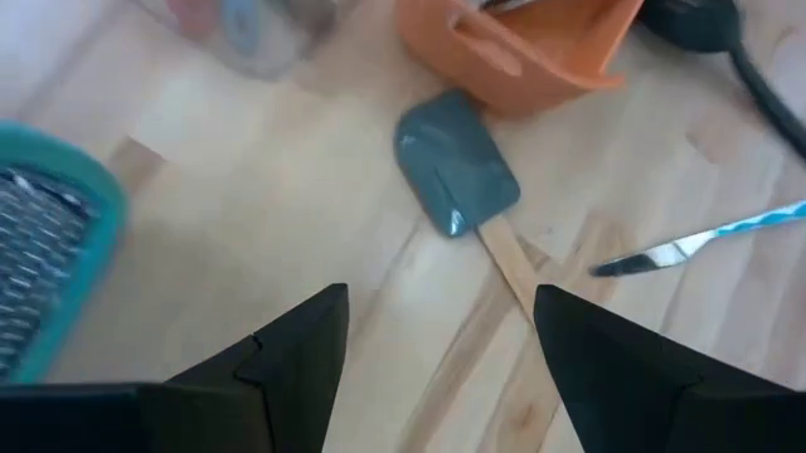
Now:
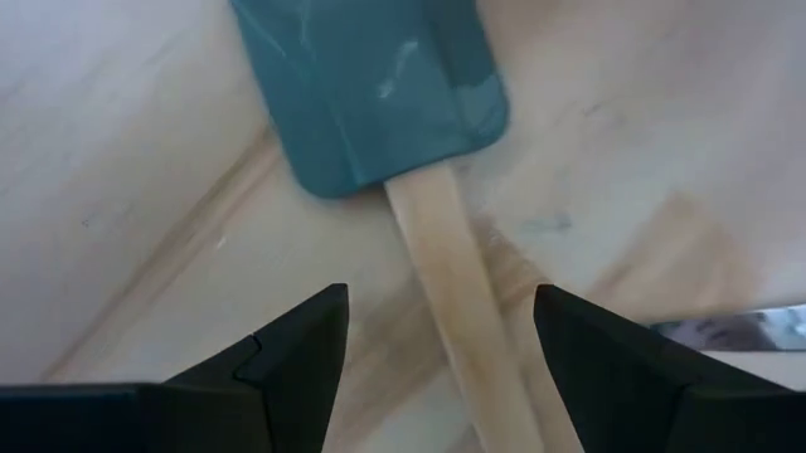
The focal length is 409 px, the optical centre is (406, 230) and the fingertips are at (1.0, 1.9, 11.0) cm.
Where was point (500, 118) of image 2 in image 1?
[517, 192]
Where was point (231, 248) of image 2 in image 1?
[419, 268]
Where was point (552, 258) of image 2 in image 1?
[548, 246]
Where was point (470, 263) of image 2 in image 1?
[518, 252]
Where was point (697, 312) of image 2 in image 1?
[612, 258]
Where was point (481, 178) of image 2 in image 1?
[514, 217]
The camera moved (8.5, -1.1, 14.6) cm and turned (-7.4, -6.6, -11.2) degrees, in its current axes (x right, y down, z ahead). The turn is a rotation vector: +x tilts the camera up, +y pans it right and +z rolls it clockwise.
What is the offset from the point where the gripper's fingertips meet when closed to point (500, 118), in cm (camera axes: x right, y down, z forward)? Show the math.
Same point in image 1: (517, 192)
Lens distortion: small
Corrected for the turn = (517, 192) rotated by (7.4, 6.6, 11.2) degrees = (583, 164)
Disparity in x = 583 − 500 = 83 px
Pixels from centre = 583 − 406 = 177 px
Depth = (focal length × move right − pixels from centre × move ahead) / disparity = (409 × 8.5 − 177 × 14.6) / 83 = (3476.5 − 2584.2) / 83 = 892.3 / 83 = 10.8 cm
Right of the camera = (x − centre x) × depth / focal length = (500 − 406) × 10.8 / 409 = 2.5 cm
Down from the camera = (y − centre y) × depth / focal length = (118 − 230) × 10.8 / 409 = -3.0 cm
From the fingertips = (right, down, depth) − fingertips = (2.5, -3.0, 10.8) − (1.0, 1.9, 11.0) = (1.5, -4.9, -0.2) cm
Would closing now pinch that exact spot? no
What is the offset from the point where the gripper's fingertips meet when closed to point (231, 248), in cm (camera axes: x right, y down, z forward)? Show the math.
Same point in image 1: (419, 268)
Lens distortion: small
Corrected for the turn = (419, 268) rotated by (7.4, 6.6, 11.2) degrees = (464, 222)
Disparity in x = 464 − 231 = 233 px
Pixels from centre = 464 − 406 = 58 px
Depth = (focal length × move right − pixels from centre × move ahead) / disparity = (409 × 8.5 − 58 × 14.6) / 233 = (3476.5 − 846.8) / 233 = 2629.7 / 233 = 11.3 cm
Right of the camera = (x − centre x) × depth / focal length = (231 − 406) × 11.3 / 409 = -4.8 cm
Down from the camera = (y − centre y) × depth / focal length = (248 − 230) × 11.3 / 409 = 0.5 cm
From the fingertips = (right, down, depth) − fingertips = (-4.8, 0.5, 11.3) − (1.0, 1.9, 11.0) = (-5.8, -1.4, 0.3) cm
Would closing now pinch that exact spot? no
